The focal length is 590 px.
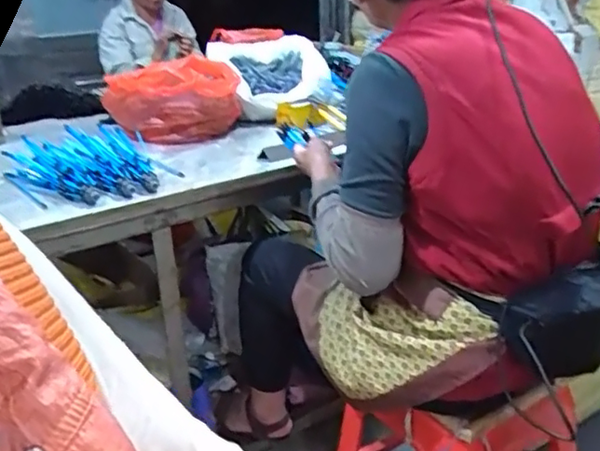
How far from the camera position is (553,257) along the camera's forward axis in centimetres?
76.6

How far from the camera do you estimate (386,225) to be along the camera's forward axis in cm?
77.4

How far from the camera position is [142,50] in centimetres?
213.5

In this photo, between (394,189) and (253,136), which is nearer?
(394,189)

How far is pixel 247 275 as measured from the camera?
109.9cm

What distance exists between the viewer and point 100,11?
2.57 metres

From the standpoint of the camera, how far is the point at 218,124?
1337 mm

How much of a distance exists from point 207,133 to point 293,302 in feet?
1.64

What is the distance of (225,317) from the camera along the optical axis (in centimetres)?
144.6

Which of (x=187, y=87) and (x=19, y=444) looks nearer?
(x=19, y=444)

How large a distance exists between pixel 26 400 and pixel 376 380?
74.1cm

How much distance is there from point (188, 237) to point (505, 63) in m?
1.42

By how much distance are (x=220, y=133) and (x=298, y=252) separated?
398mm

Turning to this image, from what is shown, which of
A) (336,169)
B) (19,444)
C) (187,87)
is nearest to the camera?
(19,444)

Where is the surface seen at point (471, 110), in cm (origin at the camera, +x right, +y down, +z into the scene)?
(21.1, -14.1, 71.8)

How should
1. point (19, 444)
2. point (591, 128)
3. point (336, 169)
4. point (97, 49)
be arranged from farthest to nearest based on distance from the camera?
point (97, 49) → point (336, 169) → point (591, 128) → point (19, 444)

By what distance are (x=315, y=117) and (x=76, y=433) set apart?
1.24 meters

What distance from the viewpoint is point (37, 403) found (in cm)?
18.3

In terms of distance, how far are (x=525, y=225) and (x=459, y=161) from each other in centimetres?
12.5

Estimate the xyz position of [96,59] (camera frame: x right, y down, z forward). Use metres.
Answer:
(-0.797, -0.651, 2.293)

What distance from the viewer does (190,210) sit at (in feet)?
3.39

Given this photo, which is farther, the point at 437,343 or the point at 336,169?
the point at 336,169

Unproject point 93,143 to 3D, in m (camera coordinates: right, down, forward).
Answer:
(-0.387, -0.155, 1.098)
